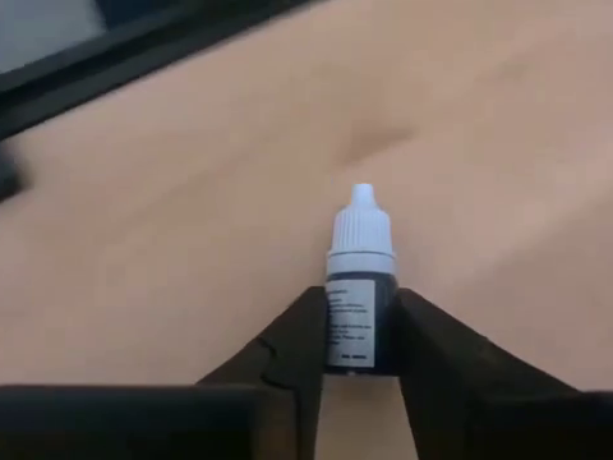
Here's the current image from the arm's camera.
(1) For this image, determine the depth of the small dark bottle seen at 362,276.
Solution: 9.2 centimetres.
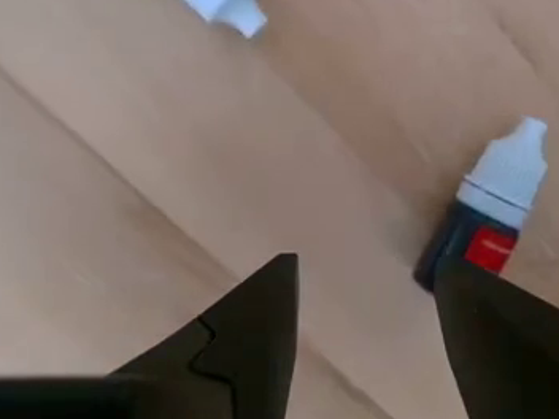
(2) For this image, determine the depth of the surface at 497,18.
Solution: 12.1 centimetres.
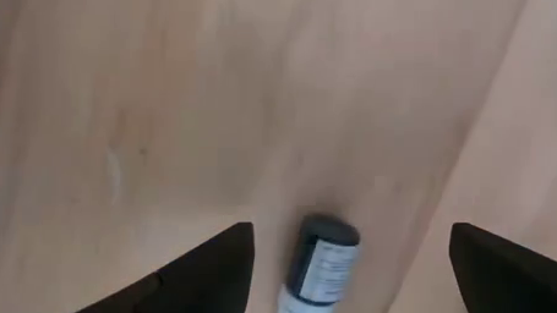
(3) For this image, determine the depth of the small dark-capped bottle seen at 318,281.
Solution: 12.2 centimetres.
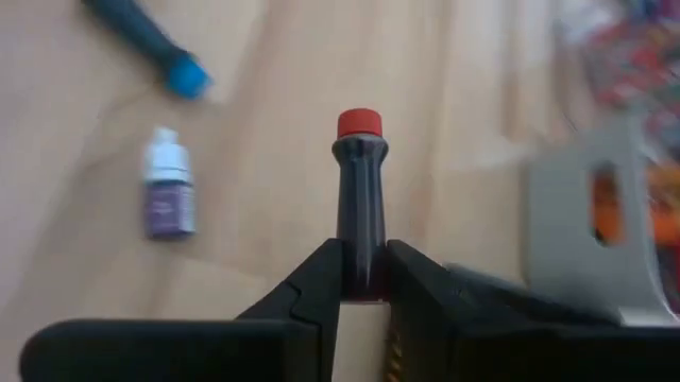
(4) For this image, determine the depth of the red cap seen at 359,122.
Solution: 11.6 centimetres.
